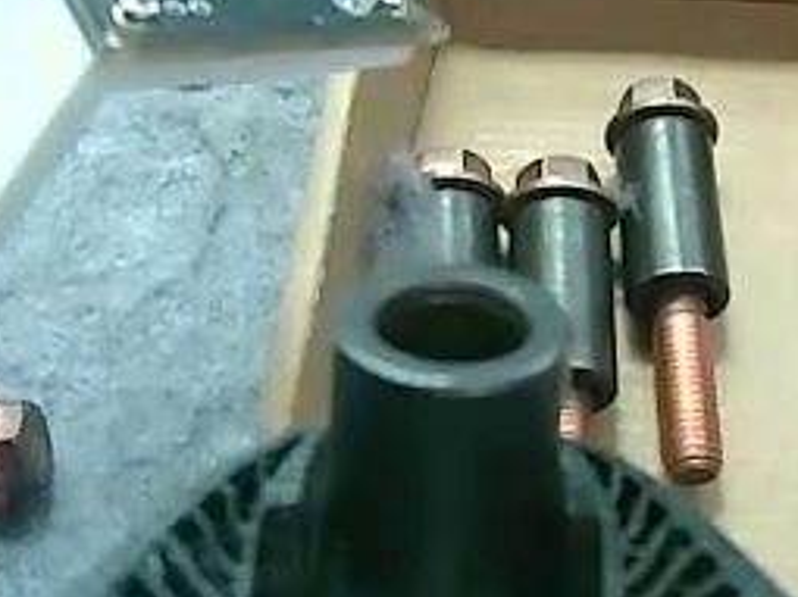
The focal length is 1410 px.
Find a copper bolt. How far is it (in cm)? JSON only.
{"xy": [683, 357], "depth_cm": 22.8}
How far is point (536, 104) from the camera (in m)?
0.274
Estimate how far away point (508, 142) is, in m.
0.268
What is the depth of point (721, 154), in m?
0.266
